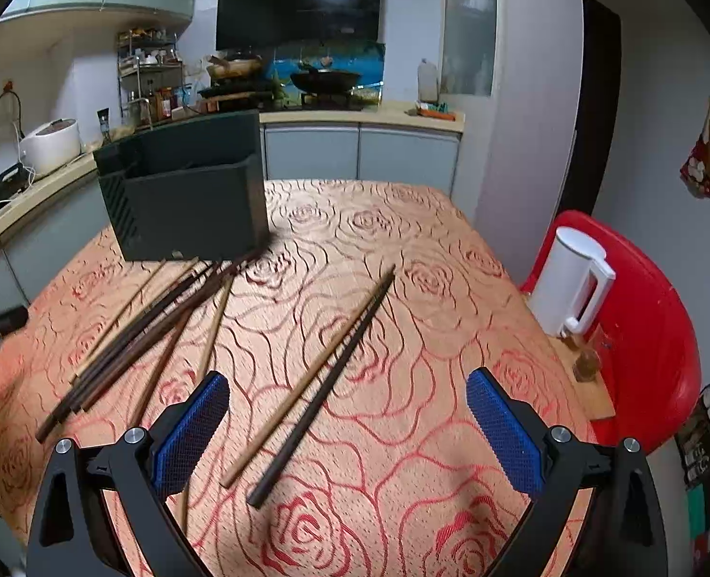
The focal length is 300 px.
(1) how far away is the surface at column 351, row 163 from the camera in this shot
Solution: about 1.075 m
(2) So is the surface at column 117, row 381 further from the camera than 0.4 m, would you say? Return a boolean.
Solution: false
(3) how much further is the surface at column 464, row 183 than the surface at column 260, row 194 from the cam
Solution: about 0.654 m
(4) How far does the surface at column 351, row 163 sit from the surface at column 174, row 288?
Solution: about 0.949 m
(5) the surface at column 174, row 288 or the surface at column 206, row 262 nearer to camera
Solution: the surface at column 174, row 288
